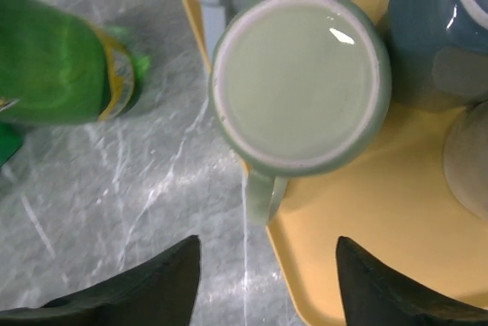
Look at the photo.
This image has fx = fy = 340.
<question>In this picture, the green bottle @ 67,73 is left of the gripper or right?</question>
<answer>Left.</answer>
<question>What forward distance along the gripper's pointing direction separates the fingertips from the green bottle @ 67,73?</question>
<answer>Roughly 85 millimeters.</answer>
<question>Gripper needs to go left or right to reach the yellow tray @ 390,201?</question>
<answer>Right.</answer>
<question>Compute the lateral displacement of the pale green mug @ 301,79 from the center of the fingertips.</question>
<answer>14 millimeters right.</answer>
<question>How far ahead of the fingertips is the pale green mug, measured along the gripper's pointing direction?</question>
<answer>Roughly 48 millimeters.</answer>
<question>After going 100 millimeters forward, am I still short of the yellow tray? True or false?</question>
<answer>False.</answer>
